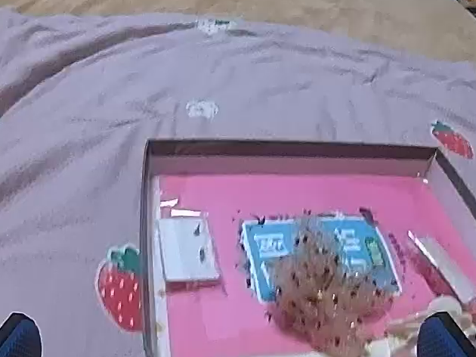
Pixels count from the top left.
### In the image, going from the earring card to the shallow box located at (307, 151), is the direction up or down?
up

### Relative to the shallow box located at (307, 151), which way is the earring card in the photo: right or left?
left

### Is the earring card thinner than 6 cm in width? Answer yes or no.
yes

